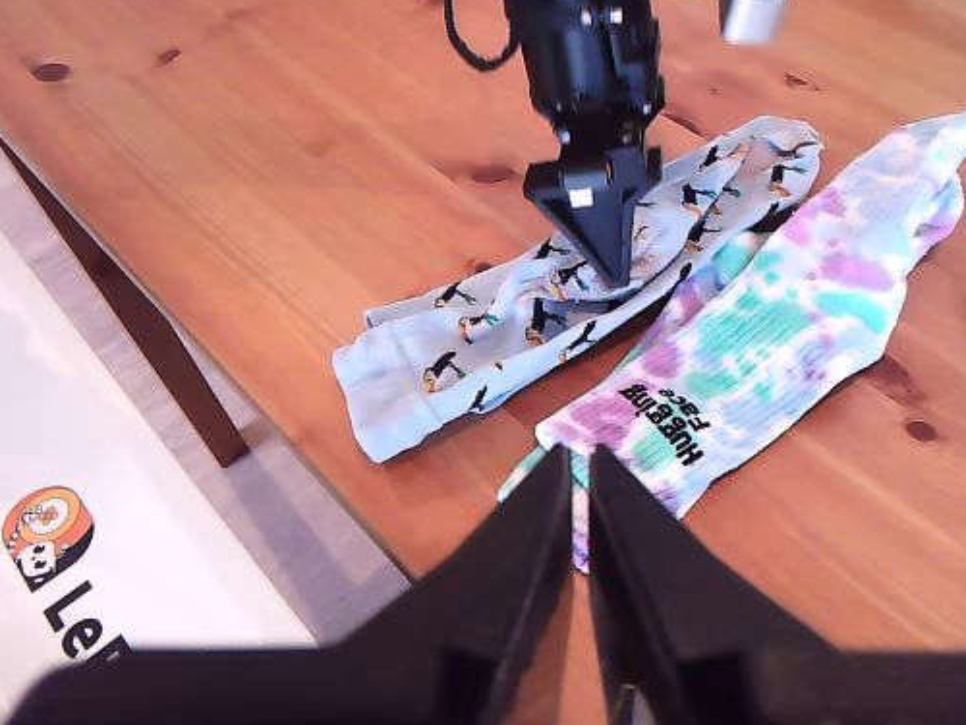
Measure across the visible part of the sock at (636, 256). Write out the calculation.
True size: about 29.6 cm
Opposite edges: (347, 401), (815, 168)
Size in the image = sqrt((815 - 347)^2 + (401 - 168)^2) = 523 px
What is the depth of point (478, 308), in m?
0.47
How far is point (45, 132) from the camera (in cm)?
60.1
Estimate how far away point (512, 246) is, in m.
0.52
